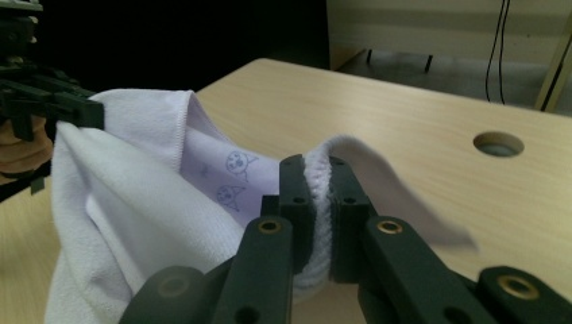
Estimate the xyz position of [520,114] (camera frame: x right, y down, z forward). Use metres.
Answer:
(0.297, -0.061, 0.367)

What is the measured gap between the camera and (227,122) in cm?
51.6

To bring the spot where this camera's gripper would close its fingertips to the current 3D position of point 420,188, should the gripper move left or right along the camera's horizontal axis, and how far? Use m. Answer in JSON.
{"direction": "right", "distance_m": 0.138}

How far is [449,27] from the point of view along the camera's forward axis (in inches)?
51.24

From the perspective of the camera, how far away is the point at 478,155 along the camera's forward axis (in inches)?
13.05

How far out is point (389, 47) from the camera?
1.559 metres

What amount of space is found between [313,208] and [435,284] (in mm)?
37

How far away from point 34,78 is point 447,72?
1934mm

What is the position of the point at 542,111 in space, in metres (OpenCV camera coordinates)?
(1.122, -0.223, 1.263)

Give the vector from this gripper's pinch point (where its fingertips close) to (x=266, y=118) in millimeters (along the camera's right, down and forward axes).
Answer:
(-40, -84, 385)

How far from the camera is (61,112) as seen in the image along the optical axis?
23.0cm

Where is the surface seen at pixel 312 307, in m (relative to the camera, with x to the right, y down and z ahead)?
(0.024, 0.124, 0.250)

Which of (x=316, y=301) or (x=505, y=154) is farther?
(x=505, y=154)

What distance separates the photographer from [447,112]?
40.1cm

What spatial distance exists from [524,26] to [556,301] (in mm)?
1496

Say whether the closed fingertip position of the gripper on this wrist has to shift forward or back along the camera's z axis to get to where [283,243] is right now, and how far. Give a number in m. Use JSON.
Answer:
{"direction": "back", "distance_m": 0.048}

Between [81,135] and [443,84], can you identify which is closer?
[81,135]

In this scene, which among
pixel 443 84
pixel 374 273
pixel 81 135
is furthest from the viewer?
pixel 443 84

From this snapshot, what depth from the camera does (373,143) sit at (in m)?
0.389

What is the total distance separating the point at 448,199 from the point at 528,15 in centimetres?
125.1

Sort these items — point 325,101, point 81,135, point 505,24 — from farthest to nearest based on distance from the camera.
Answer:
point 505,24 > point 325,101 > point 81,135

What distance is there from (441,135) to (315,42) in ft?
3.637

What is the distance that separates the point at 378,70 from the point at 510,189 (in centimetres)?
179.2

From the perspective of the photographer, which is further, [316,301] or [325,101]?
[325,101]

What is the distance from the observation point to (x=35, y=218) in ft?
1.412

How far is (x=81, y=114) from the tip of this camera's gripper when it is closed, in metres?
0.207

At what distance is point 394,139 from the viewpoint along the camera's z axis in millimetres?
385
